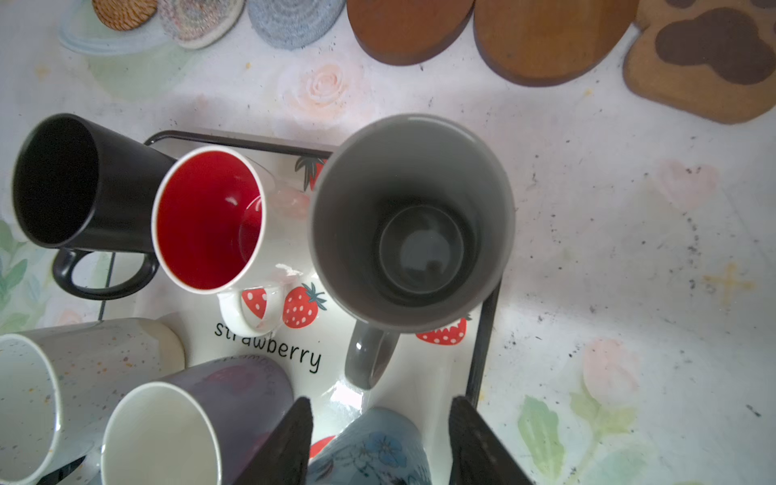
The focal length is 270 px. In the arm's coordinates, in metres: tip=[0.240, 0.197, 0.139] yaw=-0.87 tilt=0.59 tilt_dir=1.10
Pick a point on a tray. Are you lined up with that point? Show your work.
Tray: pixel (416, 393)
Going straight down, the gripper lands at: (416, 337)
Error right in the image ≈ 0.000 m
Error up in the image ≈ -0.039 m
Image right, in the arm's axes = (cos(yaw), sin(yaw)) = (cos(-0.87), sin(-0.87)) = (0.645, -0.764)
Image up, in the arm's axes = (-sin(yaw), cos(yaw)) = (0.764, 0.645)
Move = error right × image right + error up × image up = 0.000 × (0.645, -0.764) + (-0.039) × (0.764, 0.645) = (-0.030, -0.025) m
Goal = tip + move = (0.240, 0.197) + (-0.030, -0.025) = (0.210, 0.172) m
Distance to move = √((-0.030)² + (-0.025)²) = 0.039 m
Lined up (within 0.02 m)? 0.039 ≥ 0.02, so no
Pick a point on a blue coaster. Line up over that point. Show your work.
Blue coaster: pixel (289, 22)
Going straight down, the gripper lands at: (416, 337)
Error right in the image ≈ -0.113 m
Error up in the image ≈ 0.266 m
Image right, in the arm's axes = (cos(yaw), sin(yaw)) = (cos(-0.87), sin(-0.87)) = (0.645, -0.764)
Image up, in the arm's axes = (-sin(yaw), cos(yaw)) = (0.764, 0.645)
Move = error right × image right + error up × image up = -0.113 × (0.645, -0.764) + 0.266 × (0.764, 0.645) = (0.130, 0.258) m
Goal = tip + move = (0.240, 0.197) + (0.130, 0.258) = (0.370, 0.455) m
Distance to move = √(0.130² + 0.258²) = 0.289 m
Lined up before moving (within 0.02 m)? 0.289 ≥ 0.02, so no
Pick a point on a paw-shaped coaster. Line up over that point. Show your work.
Paw-shaped coaster: pixel (701, 57)
Going straight down, the gripper lands at: (416, 337)
Error right in the image ≈ 0.190 m
Error up in the image ≈ 0.180 m
Image right, in the arm's axes = (cos(yaw), sin(yaw)) = (cos(-0.87), sin(-0.87)) = (0.645, -0.764)
Image up, in the arm's axes = (-sin(yaw), cos(yaw)) = (0.764, 0.645)
Move = error right × image right + error up × image up = 0.190 × (0.645, -0.764) + 0.180 × (0.764, 0.645) = (0.260, -0.029) m
Goal = tip + move = (0.240, 0.197) + (0.260, -0.029) = (0.500, 0.168) m
Distance to move = √(0.260² + (-0.029)²) = 0.262 m
Lined up before moving (within 0.02 m)? 0.262 ≥ 0.02, so no
